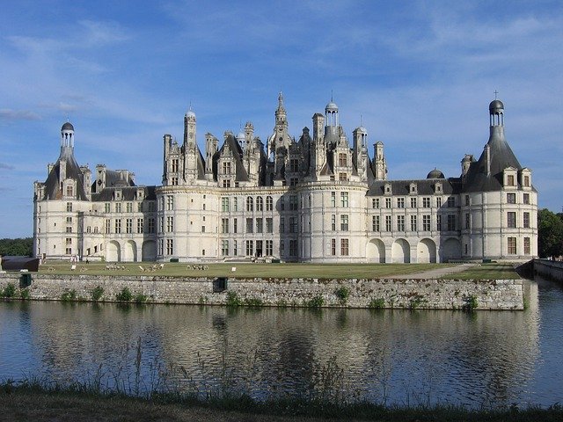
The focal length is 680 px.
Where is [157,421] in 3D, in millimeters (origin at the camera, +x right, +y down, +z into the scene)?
(-2523, 4271, 13703)

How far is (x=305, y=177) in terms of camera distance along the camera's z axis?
247 feet

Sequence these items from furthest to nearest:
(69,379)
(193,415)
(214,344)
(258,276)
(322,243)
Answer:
(322,243)
(258,276)
(214,344)
(69,379)
(193,415)

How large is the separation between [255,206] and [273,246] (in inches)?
204

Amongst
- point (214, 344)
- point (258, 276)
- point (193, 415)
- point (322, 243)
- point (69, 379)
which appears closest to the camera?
point (193, 415)

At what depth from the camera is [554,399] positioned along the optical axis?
1919cm

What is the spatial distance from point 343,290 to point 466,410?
2295 cm

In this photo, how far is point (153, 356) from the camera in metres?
25.2

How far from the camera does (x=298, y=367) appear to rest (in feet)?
75.5

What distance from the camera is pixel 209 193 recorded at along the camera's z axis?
259ft

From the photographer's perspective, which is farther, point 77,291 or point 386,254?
point 386,254

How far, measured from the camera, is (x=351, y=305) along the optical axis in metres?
38.5

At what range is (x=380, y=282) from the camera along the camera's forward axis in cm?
3853

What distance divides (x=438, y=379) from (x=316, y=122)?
55274 mm

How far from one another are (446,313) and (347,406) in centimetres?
2190

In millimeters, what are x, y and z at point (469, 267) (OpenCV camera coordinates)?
(15610, 4716, 56188)

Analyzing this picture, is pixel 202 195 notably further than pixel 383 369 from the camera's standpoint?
Yes

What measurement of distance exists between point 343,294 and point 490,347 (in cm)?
1315

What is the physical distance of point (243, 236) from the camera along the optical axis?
79.8m

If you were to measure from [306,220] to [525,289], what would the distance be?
1099 inches

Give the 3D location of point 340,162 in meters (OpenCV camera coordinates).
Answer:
(6.42, -5.28, 73.06)

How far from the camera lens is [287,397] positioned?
17547mm

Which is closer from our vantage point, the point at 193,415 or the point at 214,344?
the point at 193,415
